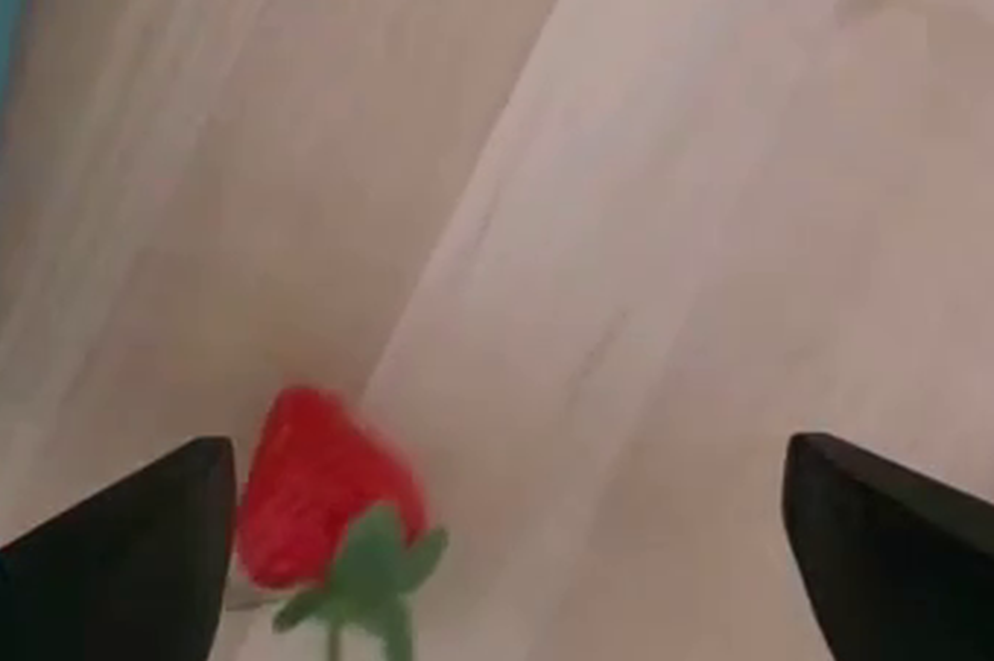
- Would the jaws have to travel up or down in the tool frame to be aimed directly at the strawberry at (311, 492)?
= down
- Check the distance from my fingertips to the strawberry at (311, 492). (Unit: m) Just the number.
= 0.047
